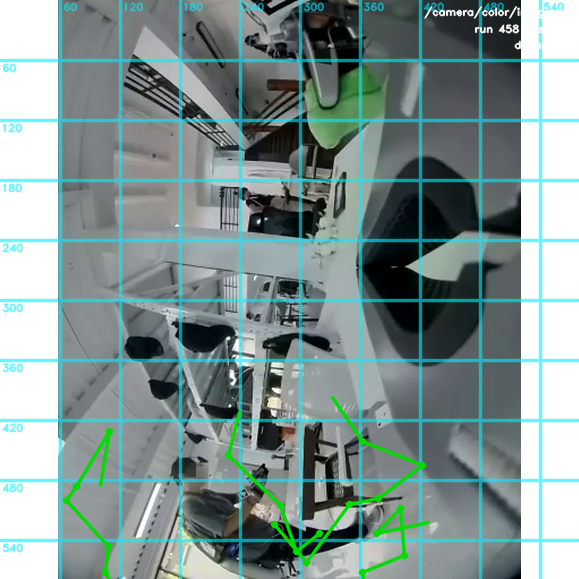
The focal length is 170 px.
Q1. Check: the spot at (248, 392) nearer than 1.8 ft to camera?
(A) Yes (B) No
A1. (B)

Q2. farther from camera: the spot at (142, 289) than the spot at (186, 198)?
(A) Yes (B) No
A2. (B)

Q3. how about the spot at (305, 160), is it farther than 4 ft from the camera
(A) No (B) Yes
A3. (B)

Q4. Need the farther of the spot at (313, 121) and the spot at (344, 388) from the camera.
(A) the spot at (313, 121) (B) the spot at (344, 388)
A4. (B)

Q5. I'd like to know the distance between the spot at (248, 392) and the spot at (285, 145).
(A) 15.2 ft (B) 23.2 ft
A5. (A)

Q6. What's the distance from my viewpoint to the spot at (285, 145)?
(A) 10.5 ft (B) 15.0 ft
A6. (A)

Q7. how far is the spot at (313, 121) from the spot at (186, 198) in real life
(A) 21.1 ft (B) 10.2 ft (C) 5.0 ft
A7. (A)

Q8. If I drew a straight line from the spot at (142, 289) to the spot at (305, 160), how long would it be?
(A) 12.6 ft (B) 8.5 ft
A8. (B)

